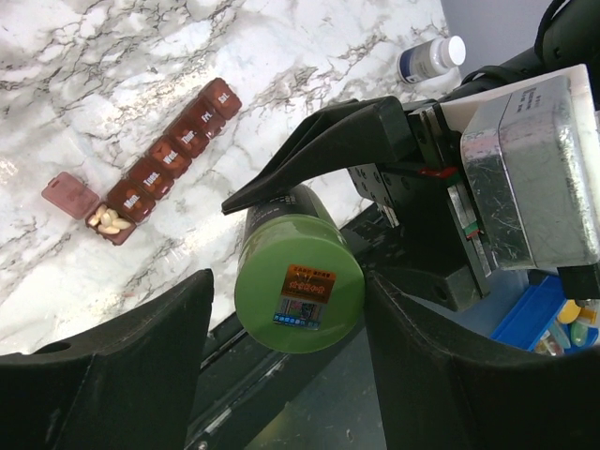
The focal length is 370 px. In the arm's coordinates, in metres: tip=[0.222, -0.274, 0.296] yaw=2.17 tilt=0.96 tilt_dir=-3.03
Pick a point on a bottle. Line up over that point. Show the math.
Bottle: pixel (298, 295)
Spot straight below the gripper: (144, 233)
Offset right in the picture ≈ -0.003 m
Offset up in the picture ≈ -0.005 m
Picture right, in the arm's axes = (cos(yaw), sin(yaw)) = (cos(2.17), sin(2.17)) = (-0.564, 0.826)
Picture up, in the arm's axes = (-sin(yaw), cos(yaw)) = (-0.826, -0.564)
Move = offset right · picture right + offset up · picture up = -0.003 · (-0.564, 0.826) + (-0.005) · (-0.826, -0.564) = (0.006, 0.000) m
New position = tip + move = (0.222, -0.274) + (0.006, 0.000) = (0.228, -0.274) m
Length of the move = √(0.006² + 0.000²) = 0.006 m
Lined up to begin with (within 0.02 m)? 0.006 < 0.02, so yes
